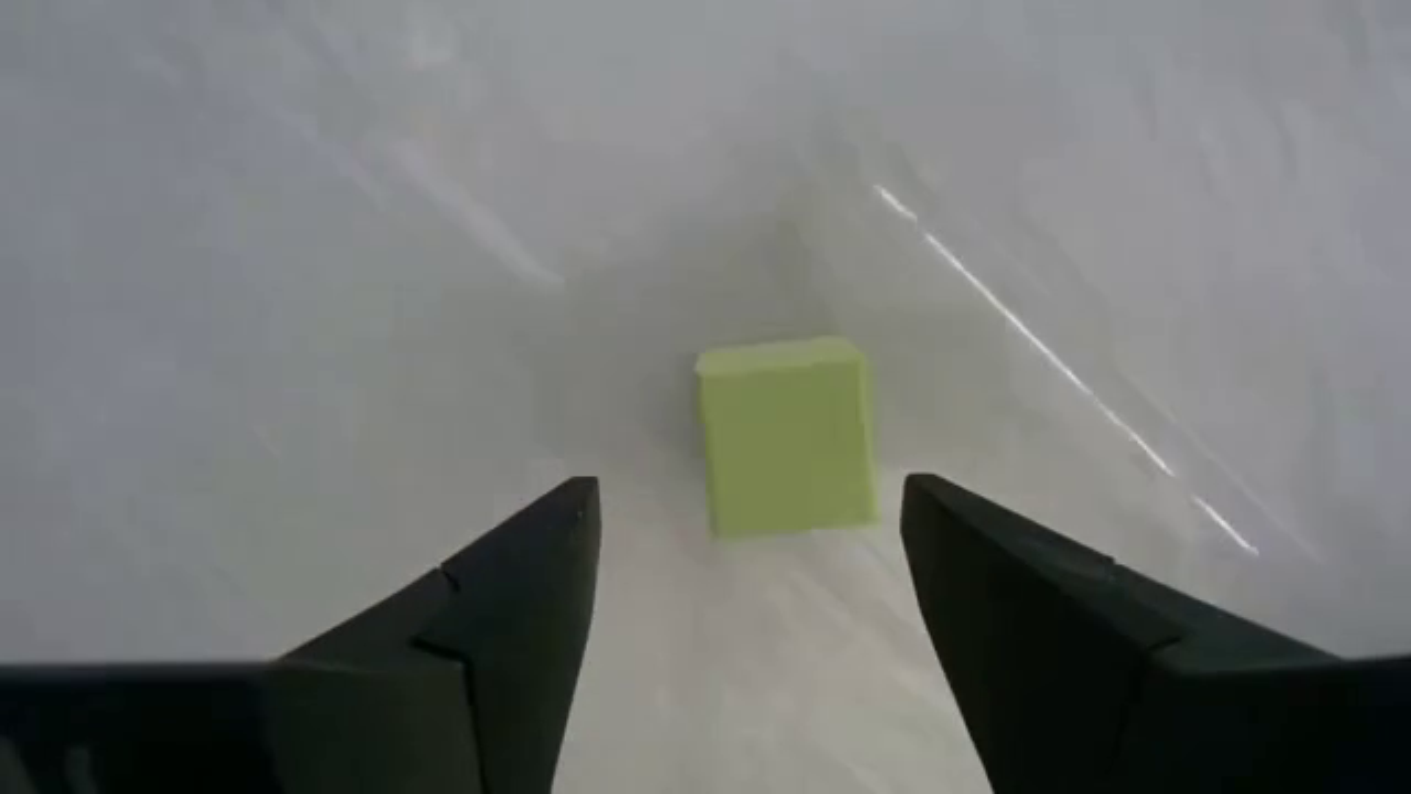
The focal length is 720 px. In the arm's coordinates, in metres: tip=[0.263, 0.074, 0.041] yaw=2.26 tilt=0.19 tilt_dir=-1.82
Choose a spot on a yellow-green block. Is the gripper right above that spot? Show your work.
Yellow-green block: pixel (785, 433)
Spot straight below the gripper: (771, 473)
Error right in the picture: about 0.002 m
Error up in the picture: about 0.007 m
Picture right, in the arm's axes = (cos(yaw), sin(yaw)) = (cos(2.26), sin(2.26)) = (-0.636, 0.772)
Picture up, in the arm's axes = (-sin(yaw), cos(yaw)) = (-0.772, -0.636)
Move = error right * picture right + error up * picture up = 0.002 * (-0.636, 0.772) + 0.007 * (-0.772, -0.636) = (-0.007, -0.003) m
Target = tip + move = (0.263, 0.074) + (-0.007, -0.003) = (0.256, 0.071) m
Distance to move = sqrt((-0.007)^2 + (-0.003)^2) = 0.008 m
Lined up (within 0.02 m)? 0.008 < 0.02, so yes
